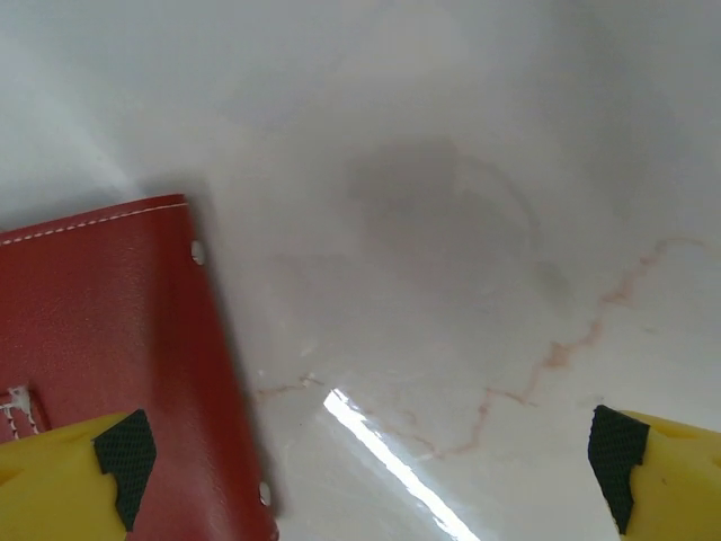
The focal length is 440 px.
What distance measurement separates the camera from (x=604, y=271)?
0.378 feet

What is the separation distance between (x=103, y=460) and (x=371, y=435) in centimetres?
7.2

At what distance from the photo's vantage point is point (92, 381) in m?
0.11

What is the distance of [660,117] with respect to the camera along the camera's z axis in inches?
4.22

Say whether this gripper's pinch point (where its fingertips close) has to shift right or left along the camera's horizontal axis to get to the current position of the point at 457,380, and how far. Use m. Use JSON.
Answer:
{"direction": "right", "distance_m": 0.026}

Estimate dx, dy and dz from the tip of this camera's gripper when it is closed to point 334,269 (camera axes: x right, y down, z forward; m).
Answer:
(-0.009, -0.035, 0.028)

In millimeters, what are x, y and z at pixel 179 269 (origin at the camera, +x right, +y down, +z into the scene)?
(-47, 0, 114)

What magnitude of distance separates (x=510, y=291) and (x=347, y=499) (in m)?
0.08

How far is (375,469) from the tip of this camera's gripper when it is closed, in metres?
0.04

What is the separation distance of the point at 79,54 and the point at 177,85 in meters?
0.03

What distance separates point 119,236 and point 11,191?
1.84 inches

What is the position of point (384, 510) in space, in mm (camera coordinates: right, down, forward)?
(7, 73, 133)

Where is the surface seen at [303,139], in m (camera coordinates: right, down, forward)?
(-0.015, -0.034, 0.116)

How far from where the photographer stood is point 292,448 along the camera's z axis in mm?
132

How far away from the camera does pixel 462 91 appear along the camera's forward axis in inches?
4.34

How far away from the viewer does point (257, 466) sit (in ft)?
0.42

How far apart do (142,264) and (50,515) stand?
5.8 centimetres

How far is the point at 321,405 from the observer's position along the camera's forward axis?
0.13 meters

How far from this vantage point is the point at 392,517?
134 millimetres

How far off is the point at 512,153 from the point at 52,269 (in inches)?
4.67

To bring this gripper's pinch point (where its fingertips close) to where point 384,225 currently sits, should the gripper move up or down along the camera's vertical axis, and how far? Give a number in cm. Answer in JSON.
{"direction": "up", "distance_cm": 4.7}

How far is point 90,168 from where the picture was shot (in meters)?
0.12
